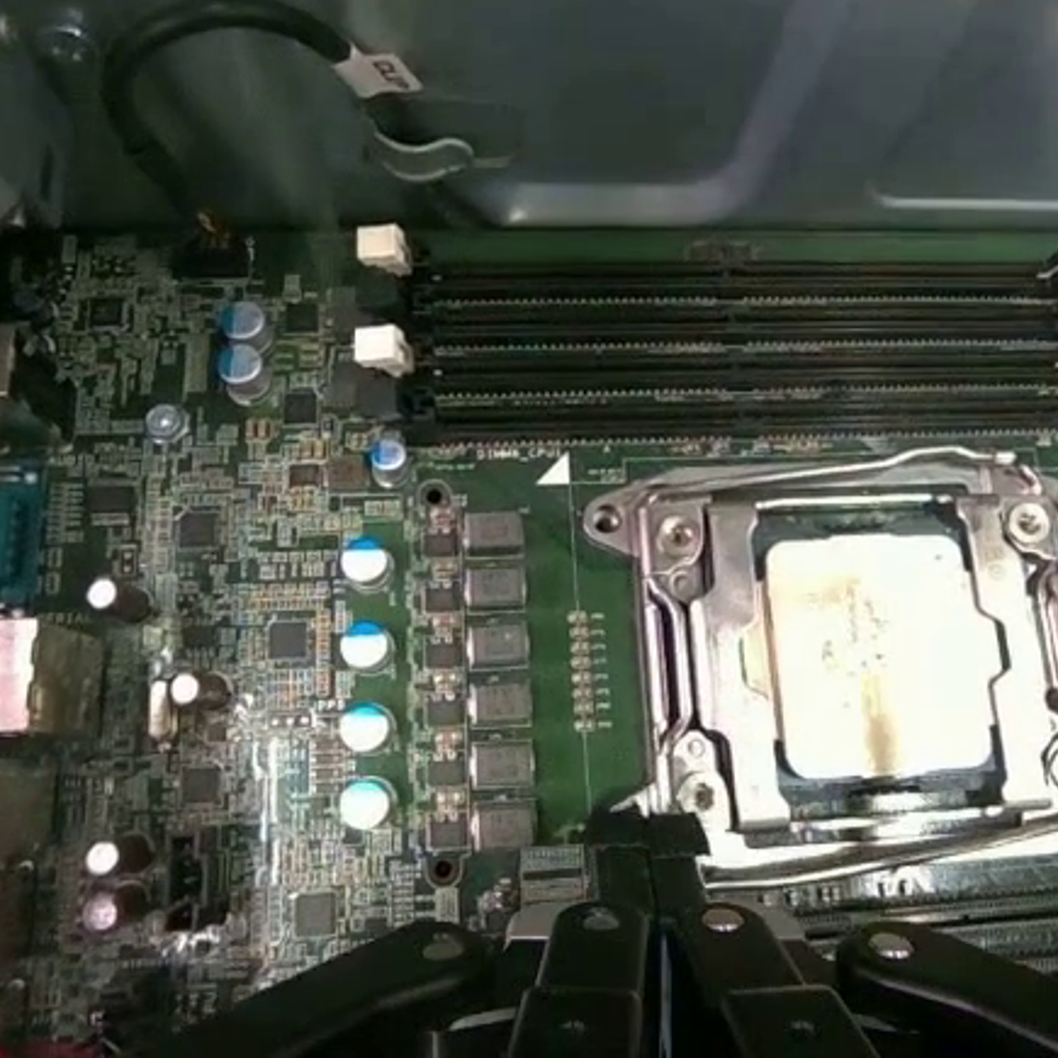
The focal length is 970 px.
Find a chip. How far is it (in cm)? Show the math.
Pixel: (494, 645)
Opposite edges: (468, 643), (529, 643)
Apparent size = 529 − 468 = 61 px
Physical size ≈ 1.1 cm
Depth = focal length × physical size / apparent size = 970 × 1.1 / 61 = 17.5 cm
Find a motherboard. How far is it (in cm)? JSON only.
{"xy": [434, 601], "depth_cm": 17.9}
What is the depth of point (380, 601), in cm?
17.8
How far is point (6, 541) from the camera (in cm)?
16.5
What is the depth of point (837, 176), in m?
0.194
